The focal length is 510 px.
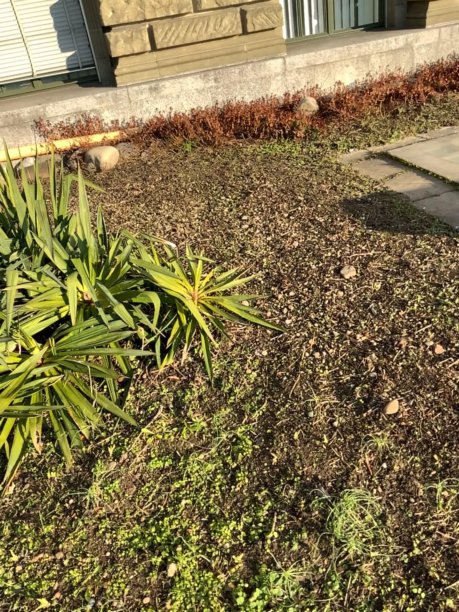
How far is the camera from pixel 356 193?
347 cm

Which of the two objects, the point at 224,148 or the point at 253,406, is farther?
the point at 224,148

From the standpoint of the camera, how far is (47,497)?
1.68 m

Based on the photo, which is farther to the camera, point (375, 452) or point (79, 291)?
point (79, 291)

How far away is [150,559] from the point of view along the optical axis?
57.2 inches

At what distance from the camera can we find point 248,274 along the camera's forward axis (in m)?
2.70

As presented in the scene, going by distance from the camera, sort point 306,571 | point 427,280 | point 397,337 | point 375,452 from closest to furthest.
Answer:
1. point 306,571
2. point 375,452
3. point 397,337
4. point 427,280

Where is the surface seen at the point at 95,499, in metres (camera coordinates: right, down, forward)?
(-0.43, 0.65, 1.64)

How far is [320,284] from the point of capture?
2492mm

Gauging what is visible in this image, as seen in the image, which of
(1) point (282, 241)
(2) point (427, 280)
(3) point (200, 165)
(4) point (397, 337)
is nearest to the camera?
(4) point (397, 337)

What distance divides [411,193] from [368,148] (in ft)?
3.93

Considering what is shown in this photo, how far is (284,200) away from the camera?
3.53 metres

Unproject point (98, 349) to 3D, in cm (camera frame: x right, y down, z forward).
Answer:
(-54, 21, 210)

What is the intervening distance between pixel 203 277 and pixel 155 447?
0.86 m

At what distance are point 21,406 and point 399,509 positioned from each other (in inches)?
54.3

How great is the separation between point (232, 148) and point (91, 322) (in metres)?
3.13

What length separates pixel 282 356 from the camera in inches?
81.6

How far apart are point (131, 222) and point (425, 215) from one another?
191 centimetres

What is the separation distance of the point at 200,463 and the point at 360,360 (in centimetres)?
73

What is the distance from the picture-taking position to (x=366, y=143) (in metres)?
4.55

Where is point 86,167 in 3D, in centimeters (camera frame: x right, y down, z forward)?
(-132, -123, 469)

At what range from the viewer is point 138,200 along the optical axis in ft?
12.6

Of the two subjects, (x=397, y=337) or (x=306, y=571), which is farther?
(x=397, y=337)
